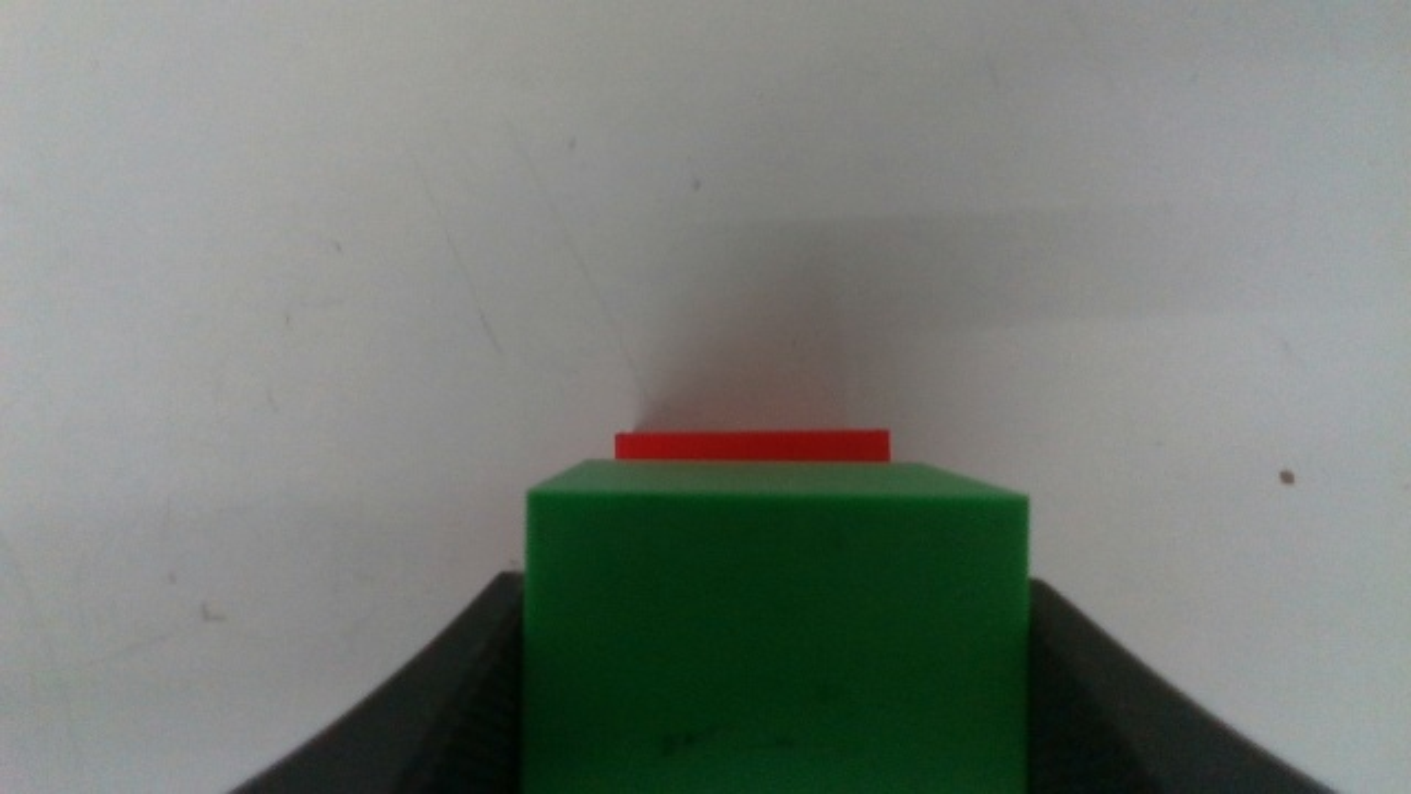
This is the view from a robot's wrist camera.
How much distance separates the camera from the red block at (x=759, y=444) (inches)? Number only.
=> 8.2
